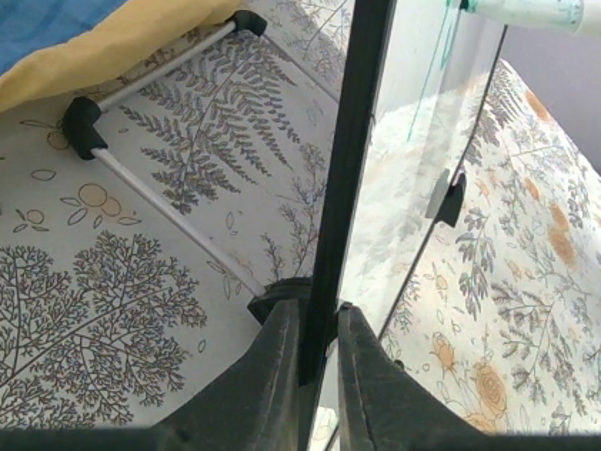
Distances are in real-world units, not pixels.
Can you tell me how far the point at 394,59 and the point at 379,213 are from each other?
5.1 centimetres

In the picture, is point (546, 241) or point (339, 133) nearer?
point (339, 133)

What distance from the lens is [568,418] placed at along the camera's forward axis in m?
0.371

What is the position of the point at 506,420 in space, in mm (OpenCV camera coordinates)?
(112, 106, 327)

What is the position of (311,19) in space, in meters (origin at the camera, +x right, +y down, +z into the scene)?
(0.008, -0.140, 0.419)

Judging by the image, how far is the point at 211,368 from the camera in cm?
22.3

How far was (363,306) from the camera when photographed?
0.182 meters

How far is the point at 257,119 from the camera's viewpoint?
1.048 ft

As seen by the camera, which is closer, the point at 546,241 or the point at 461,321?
the point at 461,321

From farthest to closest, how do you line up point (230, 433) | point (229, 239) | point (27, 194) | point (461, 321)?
1. point (461, 321)
2. point (229, 239)
3. point (27, 194)
4. point (230, 433)

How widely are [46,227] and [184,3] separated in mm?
129

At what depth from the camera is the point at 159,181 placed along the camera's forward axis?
0.254m

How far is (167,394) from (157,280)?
0.141 feet

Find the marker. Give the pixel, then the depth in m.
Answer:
(564, 13), 0.159 m

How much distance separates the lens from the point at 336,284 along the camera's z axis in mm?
123

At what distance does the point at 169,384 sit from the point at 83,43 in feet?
0.400

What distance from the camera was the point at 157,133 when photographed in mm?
267

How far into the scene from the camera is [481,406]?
1.045 ft
